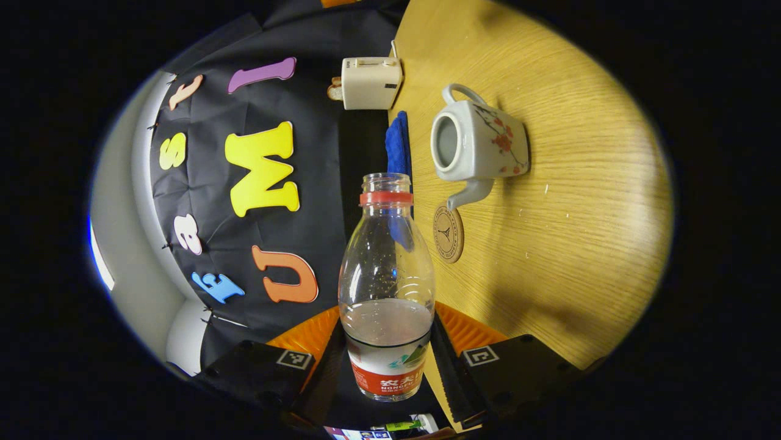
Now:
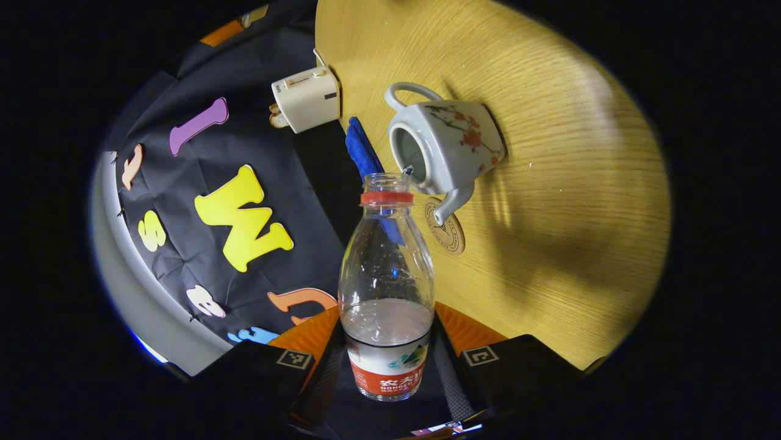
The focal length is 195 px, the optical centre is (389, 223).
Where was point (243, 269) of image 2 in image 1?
[241, 214]
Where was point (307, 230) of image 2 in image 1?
[317, 198]
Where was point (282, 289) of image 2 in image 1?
[268, 247]
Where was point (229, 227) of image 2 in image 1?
[247, 171]
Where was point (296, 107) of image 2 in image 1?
[356, 86]
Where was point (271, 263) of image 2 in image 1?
[270, 217]
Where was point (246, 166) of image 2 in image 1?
[288, 123]
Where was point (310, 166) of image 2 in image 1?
[346, 142]
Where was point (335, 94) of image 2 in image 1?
[396, 86]
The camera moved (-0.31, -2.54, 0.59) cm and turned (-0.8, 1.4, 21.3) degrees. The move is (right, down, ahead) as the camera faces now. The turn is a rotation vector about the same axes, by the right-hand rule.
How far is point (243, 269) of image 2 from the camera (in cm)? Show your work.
In image 1: (241, 214)
Lens distortion: too large to triangulate
Estimated depth ≈ 55.5 cm
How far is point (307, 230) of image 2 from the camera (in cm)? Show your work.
In image 1: (317, 198)
Lens distortion: small
Corrected for the turn = (317, 198) rotated by (0.8, -1.4, -21.3) degrees = (307, 224)
Disparity in y = 224 - 230 = -6 px, too small to triangulate
Estimated depth ≈ 56.6 cm
